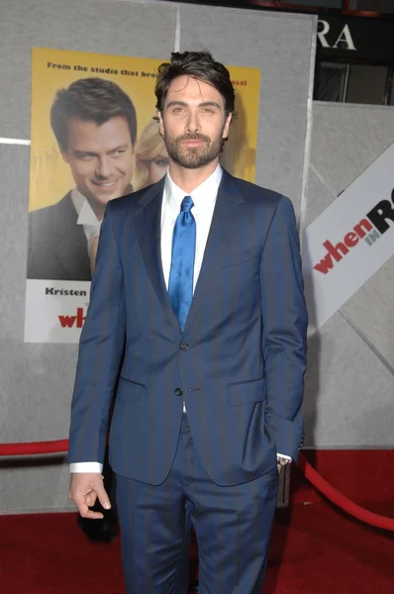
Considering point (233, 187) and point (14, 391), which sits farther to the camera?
point (14, 391)

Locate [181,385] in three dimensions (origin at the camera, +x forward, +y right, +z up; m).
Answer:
(1.88, -0.04, -0.22)

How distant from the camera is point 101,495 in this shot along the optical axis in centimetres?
194

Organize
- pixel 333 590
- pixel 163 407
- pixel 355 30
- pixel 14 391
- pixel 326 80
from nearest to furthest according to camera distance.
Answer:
pixel 163 407
pixel 333 590
pixel 14 391
pixel 355 30
pixel 326 80

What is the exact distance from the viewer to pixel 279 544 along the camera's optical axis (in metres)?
3.63

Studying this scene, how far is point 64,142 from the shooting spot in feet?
11.9

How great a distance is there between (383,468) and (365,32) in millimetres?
3628

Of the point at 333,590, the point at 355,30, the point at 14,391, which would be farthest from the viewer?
the point at 355,30

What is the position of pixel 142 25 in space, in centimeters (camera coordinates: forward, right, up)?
(362, -26, 130)

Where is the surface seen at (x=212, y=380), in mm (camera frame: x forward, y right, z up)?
(1883, 38, -209)

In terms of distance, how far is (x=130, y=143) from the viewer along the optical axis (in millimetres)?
3670

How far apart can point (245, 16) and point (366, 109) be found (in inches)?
34.5

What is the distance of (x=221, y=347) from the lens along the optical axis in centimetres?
188

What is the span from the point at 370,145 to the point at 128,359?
8.61ft

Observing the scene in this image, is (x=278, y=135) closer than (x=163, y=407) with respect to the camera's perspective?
No

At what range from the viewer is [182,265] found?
1900 millimetres

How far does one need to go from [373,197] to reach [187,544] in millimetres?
2624

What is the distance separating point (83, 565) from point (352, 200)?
2322 mm

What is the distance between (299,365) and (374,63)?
5.01 metres

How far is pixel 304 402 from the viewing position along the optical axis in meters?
4.18

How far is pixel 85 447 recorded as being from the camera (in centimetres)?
195

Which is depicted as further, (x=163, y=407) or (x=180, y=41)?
(x=180, y=41)

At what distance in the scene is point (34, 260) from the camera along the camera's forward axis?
3674 millimetres
